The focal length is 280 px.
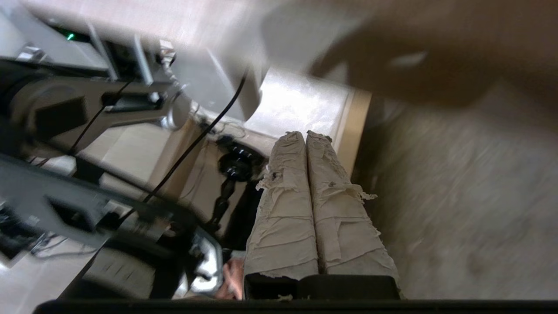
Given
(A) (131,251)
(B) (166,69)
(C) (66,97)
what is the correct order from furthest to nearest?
(B) (166,69) > (C) (66,97) > (A) (131,251)

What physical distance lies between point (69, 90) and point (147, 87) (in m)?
0.199

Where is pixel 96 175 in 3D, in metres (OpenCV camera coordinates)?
(-0.182, 0.019, 0.274)

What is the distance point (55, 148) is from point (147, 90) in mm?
347

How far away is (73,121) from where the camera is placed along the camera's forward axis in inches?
16.96

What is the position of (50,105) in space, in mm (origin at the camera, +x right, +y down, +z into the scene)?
(-323, -71, 389)

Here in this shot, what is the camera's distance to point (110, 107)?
50.6 centimetres

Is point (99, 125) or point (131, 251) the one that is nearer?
point (131, 251)

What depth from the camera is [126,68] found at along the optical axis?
0.638m

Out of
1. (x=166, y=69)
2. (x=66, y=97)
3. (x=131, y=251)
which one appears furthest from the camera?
(x=166, y=69)

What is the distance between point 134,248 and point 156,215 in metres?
0.035

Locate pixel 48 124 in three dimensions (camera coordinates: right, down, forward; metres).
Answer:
(-0.326, -0.045, 0.389)

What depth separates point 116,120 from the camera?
52.5 centimetres

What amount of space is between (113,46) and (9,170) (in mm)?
437

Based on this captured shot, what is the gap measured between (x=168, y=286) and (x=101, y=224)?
0.281 feet

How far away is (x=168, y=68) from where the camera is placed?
0.621 m

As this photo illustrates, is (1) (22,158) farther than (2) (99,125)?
No

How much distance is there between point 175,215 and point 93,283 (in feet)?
0.266

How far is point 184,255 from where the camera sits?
0.262 m

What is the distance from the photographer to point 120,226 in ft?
0.837

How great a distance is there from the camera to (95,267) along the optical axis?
0.770ft

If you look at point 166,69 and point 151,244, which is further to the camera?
point 166,69

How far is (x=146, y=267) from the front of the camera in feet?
0.797
